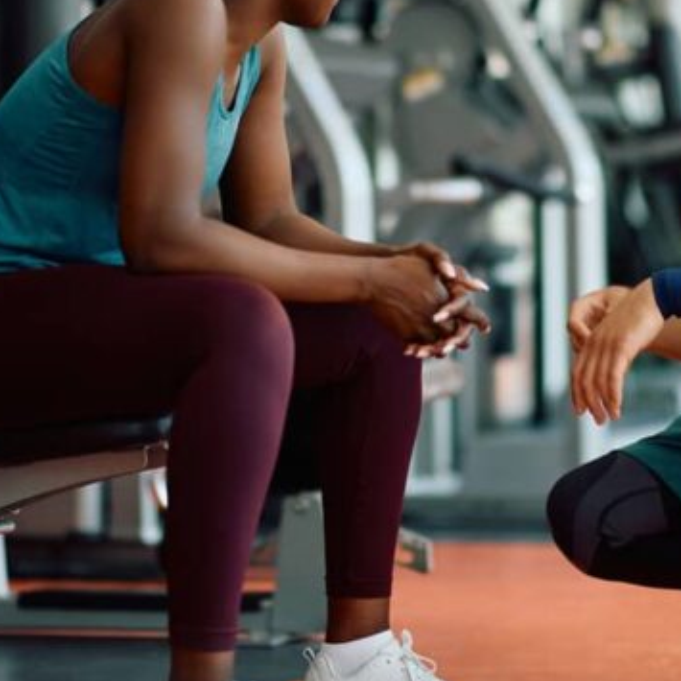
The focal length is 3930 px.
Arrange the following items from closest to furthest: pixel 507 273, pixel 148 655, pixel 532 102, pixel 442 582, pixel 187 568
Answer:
pixel 187 568 < pixel 148 655 < pixel 442 582 < pixel 532 102 < pixel 507 273

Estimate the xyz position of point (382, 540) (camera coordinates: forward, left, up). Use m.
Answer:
(3.93, -0.04, -0.20)

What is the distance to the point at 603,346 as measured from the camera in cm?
360

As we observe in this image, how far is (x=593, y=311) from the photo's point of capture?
376cm

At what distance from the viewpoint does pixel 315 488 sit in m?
4.30

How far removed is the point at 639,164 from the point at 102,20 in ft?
19.3

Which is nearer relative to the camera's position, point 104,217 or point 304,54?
point 104,217

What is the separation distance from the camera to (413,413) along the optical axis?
3.93 meters

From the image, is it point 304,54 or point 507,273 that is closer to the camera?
point 304,54

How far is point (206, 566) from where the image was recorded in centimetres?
347

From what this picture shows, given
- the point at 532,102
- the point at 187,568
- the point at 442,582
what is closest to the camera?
the point at 187,568

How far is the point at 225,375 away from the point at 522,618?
2.38m

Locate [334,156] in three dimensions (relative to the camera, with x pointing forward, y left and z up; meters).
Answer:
(6.72, 0.01, 0.31)

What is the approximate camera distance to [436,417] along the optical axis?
837cm

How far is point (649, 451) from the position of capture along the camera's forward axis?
3.99 meters

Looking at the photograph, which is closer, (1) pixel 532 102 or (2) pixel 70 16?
(2) pixel 70 16

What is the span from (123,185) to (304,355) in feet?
1.20

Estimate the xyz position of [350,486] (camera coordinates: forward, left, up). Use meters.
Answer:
(3.91, -0.01, -0.14)

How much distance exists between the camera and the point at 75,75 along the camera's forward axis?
12.0ft

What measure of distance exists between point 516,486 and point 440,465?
2.14ft

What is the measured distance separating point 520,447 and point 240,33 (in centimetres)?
422

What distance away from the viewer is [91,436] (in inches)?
145

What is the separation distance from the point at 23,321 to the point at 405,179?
4.99m
